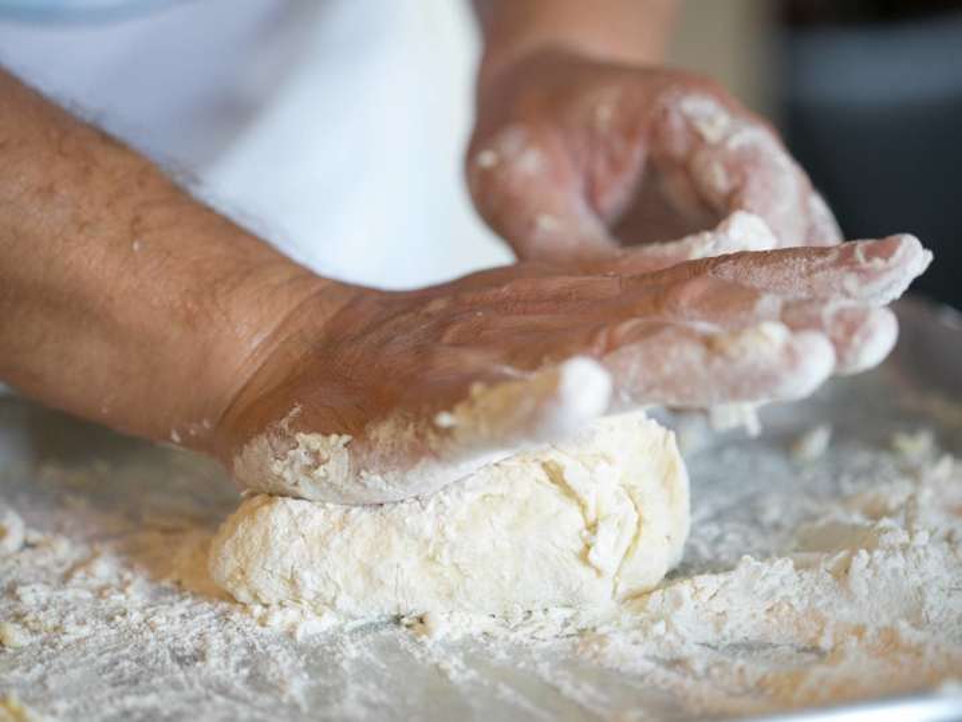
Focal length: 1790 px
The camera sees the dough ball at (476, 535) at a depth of 43.0 cm.
